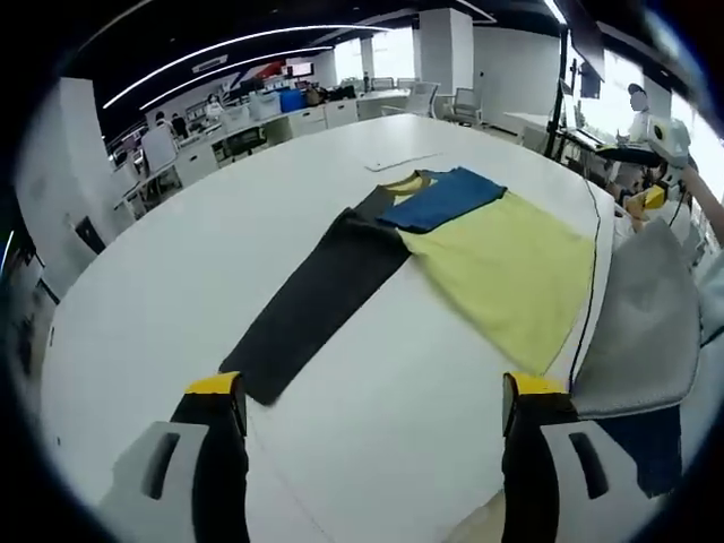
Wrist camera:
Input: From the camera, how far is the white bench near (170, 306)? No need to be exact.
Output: 30 cm.
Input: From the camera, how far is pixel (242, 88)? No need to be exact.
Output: 374 cm.
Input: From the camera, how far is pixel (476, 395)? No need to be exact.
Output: 20 cm.
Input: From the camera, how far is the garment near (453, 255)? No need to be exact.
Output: 34 cm.
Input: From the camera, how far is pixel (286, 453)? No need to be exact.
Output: 17 cm.
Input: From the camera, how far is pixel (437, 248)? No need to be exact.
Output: 35 cm.
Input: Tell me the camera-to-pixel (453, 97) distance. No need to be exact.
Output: 287 cm.
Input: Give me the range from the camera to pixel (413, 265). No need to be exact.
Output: 33 cm.
